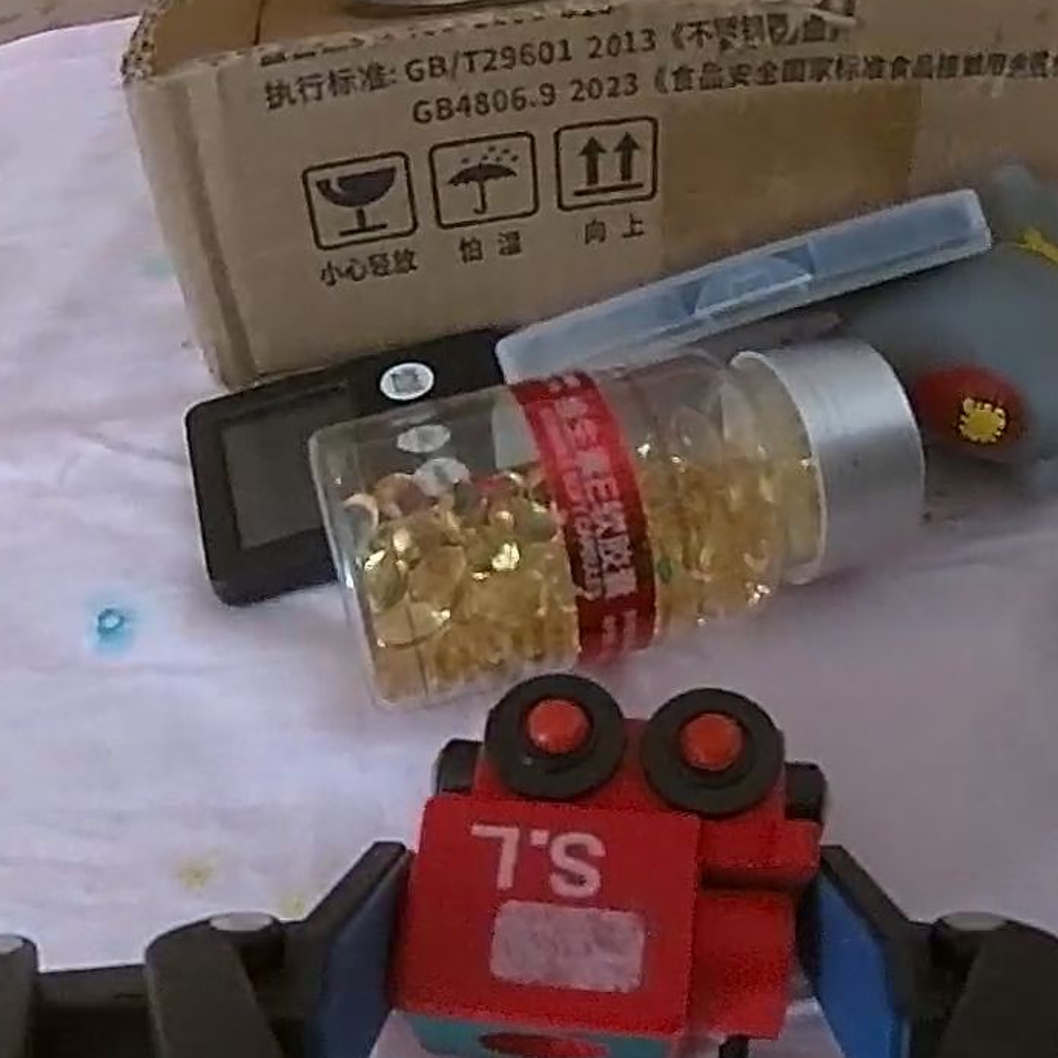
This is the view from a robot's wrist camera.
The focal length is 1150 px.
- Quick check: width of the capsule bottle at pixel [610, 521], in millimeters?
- 41 mm
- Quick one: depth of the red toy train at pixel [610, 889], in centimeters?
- 12.8 cm
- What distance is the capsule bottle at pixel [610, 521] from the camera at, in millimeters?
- 159 mm
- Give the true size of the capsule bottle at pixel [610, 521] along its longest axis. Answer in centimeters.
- 9.0 cm
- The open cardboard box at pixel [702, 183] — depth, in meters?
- 0.218 m
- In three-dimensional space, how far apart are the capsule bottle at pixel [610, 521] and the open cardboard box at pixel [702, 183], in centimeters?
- 9.5 cm
